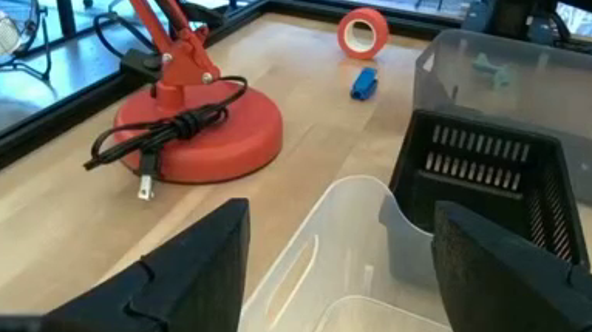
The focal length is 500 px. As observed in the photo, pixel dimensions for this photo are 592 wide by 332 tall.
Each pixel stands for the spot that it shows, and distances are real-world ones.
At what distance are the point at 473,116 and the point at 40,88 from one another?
8.247ft

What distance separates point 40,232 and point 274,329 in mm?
196

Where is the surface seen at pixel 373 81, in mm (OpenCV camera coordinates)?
(87, -97, 564)

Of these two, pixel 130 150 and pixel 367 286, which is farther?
pixel 130 150

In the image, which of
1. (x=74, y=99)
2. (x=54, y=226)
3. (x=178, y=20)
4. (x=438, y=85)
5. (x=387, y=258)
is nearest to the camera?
(x=387, y=258)

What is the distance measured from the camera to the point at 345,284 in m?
0.305

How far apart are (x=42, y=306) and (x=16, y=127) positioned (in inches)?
7.72

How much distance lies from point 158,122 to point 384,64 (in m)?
0.355

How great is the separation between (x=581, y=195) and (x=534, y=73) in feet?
0.514

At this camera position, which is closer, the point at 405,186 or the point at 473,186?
the point at 405,186

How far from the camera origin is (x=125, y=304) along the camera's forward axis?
6.2 cm

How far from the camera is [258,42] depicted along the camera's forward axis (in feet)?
2.229

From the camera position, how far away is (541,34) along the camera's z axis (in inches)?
27.06

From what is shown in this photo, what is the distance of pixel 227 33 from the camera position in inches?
27.20

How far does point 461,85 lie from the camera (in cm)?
54.2

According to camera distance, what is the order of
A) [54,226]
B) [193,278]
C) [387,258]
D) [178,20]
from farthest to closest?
[178,20], [54,226], [387,258], [193,278]

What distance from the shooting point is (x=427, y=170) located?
0.423m

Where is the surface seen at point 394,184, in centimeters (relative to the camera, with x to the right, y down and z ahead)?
(6.4, 1.2, 32.6)

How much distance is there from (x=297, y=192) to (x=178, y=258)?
0.321m

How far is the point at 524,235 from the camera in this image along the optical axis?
1.199 feet

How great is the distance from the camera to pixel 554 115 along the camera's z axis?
52.5 cm

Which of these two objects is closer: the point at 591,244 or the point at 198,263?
the point at 198,263

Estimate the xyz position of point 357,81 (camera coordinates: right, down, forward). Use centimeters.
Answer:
(6.9, -9.6, 55.7)
